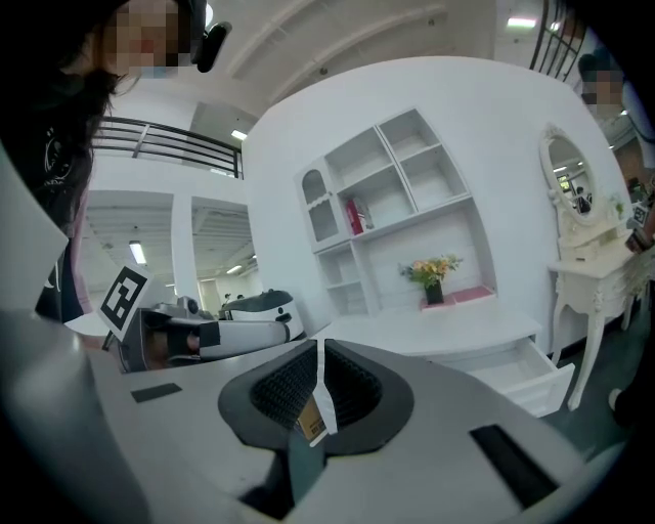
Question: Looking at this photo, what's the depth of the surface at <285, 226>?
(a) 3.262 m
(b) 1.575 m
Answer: (b) 1.575 m

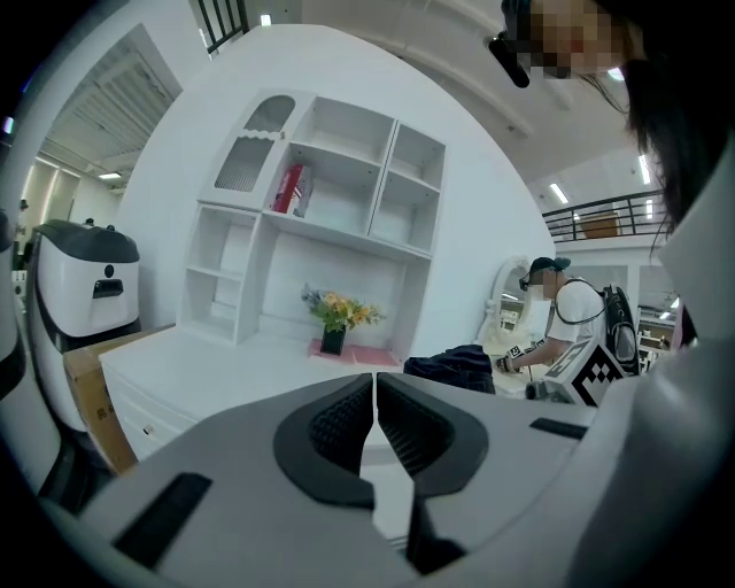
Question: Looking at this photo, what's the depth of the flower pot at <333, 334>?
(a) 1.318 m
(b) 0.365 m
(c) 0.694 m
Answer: (c) 0.694 m

